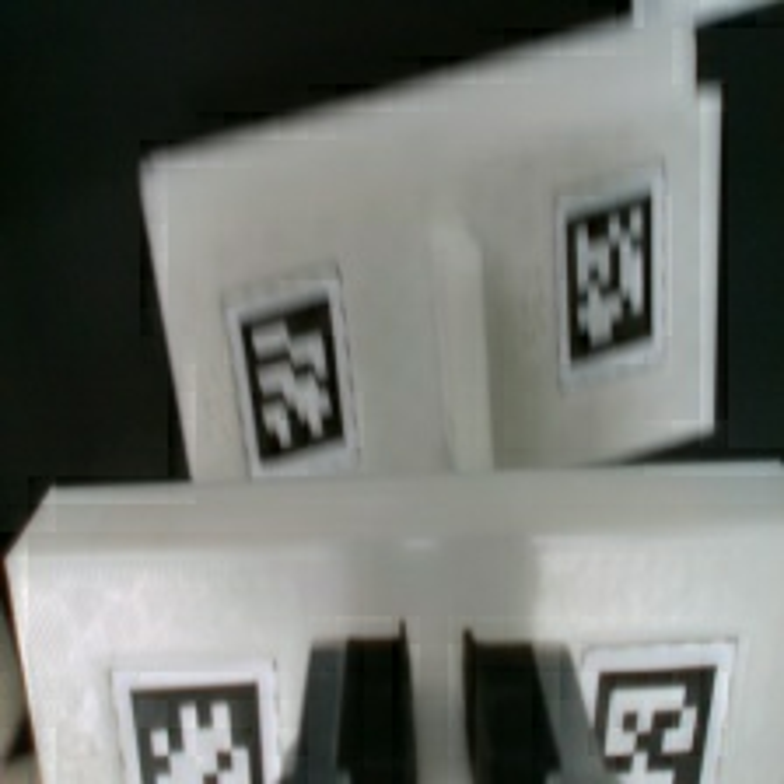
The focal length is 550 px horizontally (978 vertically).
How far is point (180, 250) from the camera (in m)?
0.119
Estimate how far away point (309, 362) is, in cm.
12.5
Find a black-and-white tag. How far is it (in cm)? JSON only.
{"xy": [288, 341], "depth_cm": 12.4}
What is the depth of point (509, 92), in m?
0.119
